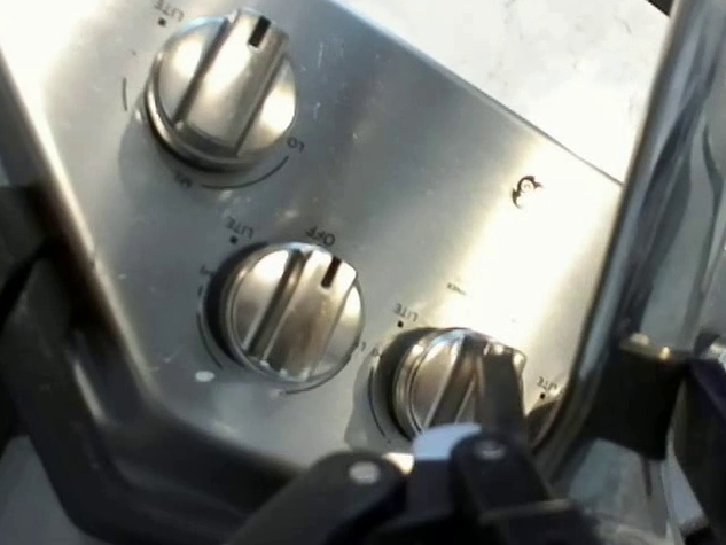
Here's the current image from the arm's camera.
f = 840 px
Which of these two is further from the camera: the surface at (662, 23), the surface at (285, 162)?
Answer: the surface at (662, 23)
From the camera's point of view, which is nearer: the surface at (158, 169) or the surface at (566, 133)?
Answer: the surface at (158, 169)
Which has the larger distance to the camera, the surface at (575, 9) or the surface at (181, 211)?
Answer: the surface at (575, 9)
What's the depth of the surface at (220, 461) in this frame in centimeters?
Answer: 27.7 centimetres
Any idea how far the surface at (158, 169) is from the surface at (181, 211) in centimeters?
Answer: 1.4 centimetres
